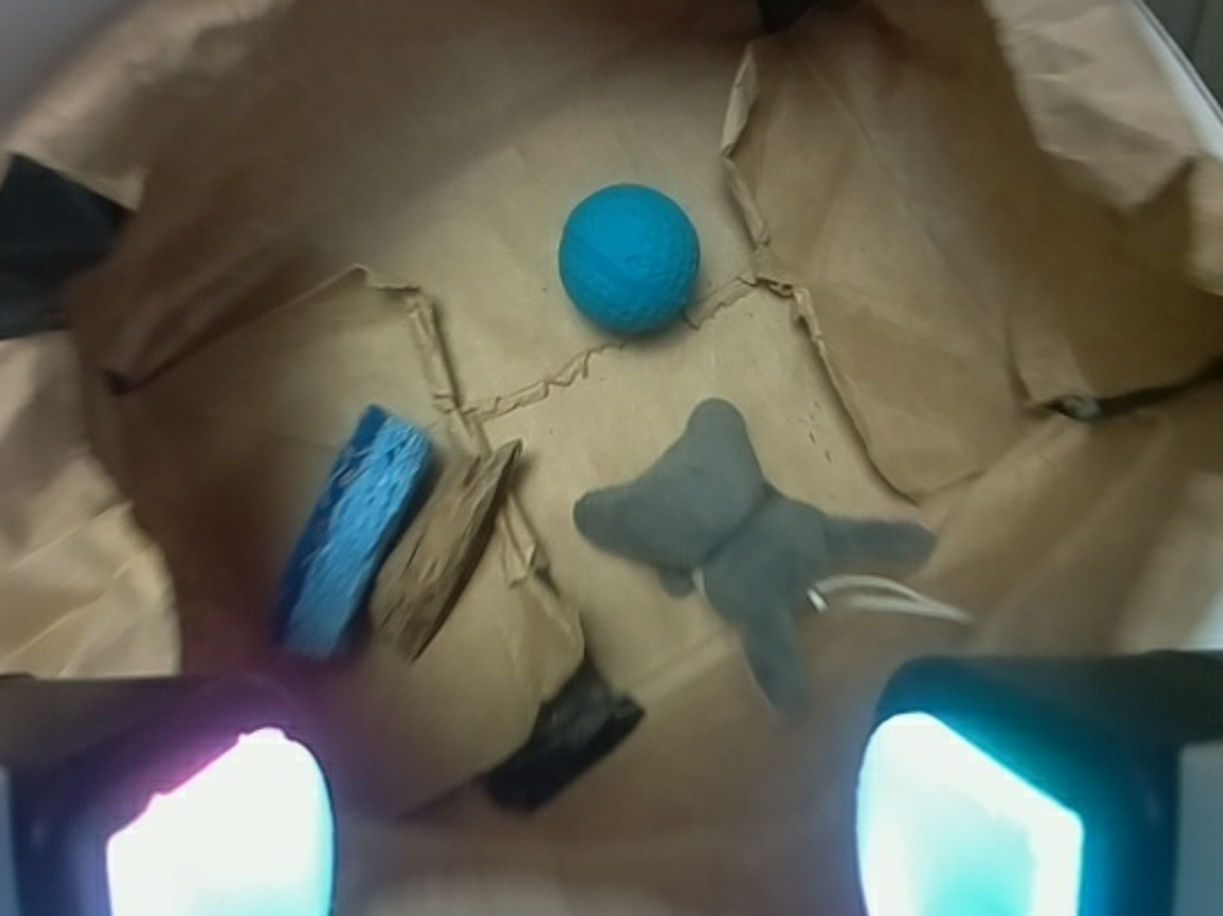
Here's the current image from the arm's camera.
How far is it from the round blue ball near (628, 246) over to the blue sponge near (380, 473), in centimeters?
9.1
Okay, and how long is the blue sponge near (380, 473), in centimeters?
6.9
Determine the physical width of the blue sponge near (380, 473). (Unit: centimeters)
2.3
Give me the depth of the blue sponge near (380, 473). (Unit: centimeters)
20.4
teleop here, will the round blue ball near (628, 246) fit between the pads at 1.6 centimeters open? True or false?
False.
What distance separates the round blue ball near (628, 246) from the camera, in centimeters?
20.3
